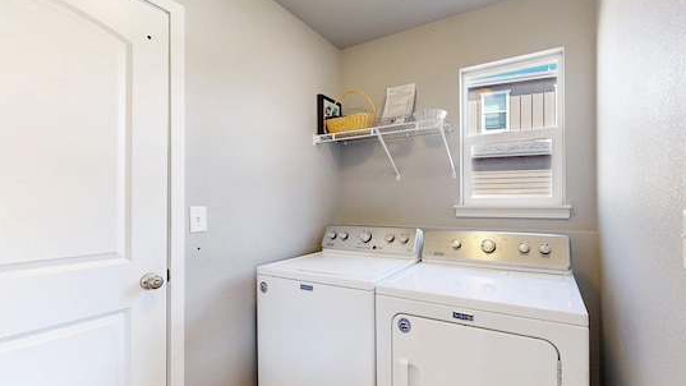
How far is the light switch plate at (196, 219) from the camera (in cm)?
142.3
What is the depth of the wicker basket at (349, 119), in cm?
208.0
